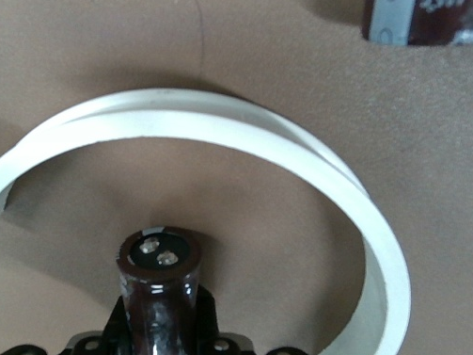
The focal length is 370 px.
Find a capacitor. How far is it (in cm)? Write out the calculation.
Position in the image: (158, 306)
Edge pixels: (123, 309), (196, 309)
Apparent span = 196 − 123 = 73 px
True span ≈ 2.6 cm
Depth = focal length × true span / apparent span = 370 × 2.6 / 73 = 13.2 cm
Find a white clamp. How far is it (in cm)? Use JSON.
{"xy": [260, 142], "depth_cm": 9.3}
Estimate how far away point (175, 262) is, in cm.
12.4
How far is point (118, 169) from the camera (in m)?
0.130
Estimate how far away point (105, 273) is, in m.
0.157
